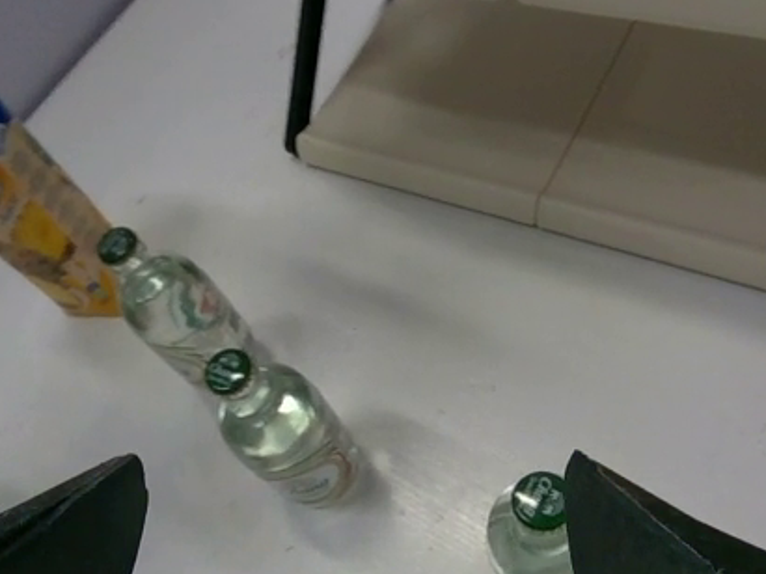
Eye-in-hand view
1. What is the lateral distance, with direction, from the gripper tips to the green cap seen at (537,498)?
Right by 3.0 in.
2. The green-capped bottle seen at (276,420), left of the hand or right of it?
Left.
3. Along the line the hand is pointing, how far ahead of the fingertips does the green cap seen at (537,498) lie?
3.4 in.
